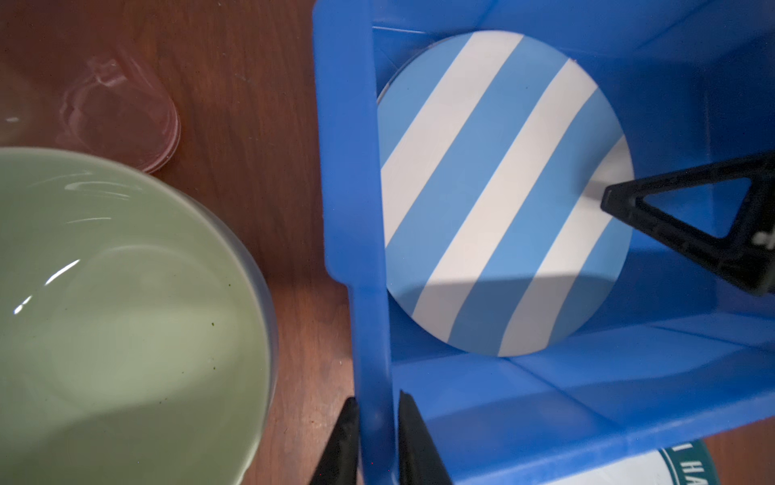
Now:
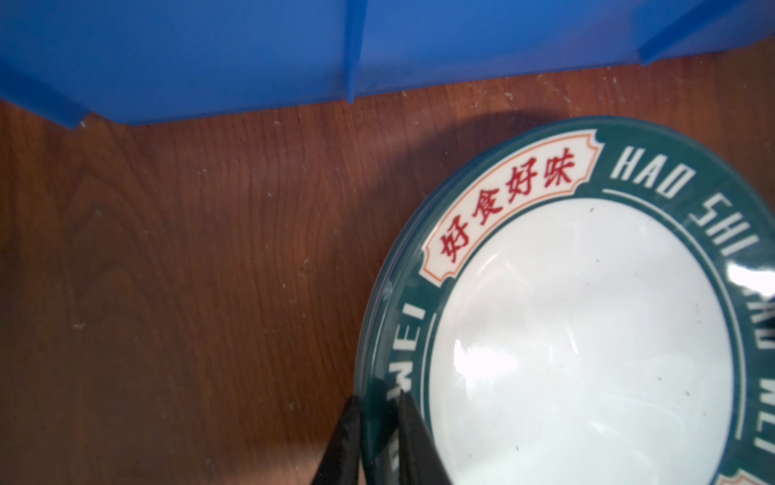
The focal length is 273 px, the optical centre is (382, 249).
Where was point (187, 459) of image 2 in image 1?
out of view
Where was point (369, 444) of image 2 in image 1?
moved
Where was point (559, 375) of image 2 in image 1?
out of view
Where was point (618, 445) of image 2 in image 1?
out of view
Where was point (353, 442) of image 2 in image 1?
on the gripper
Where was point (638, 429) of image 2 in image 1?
out of view
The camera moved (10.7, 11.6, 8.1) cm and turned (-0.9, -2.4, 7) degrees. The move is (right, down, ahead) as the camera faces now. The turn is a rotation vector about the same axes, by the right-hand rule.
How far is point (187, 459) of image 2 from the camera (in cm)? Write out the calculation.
Match in image 1: out of view, so can't triangulate
Estimated depth ~ 10.8 cm
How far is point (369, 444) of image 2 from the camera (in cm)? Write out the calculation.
Match in image 1: it moved, so can't triangulate
Estimated depth ~ 8.8 cm
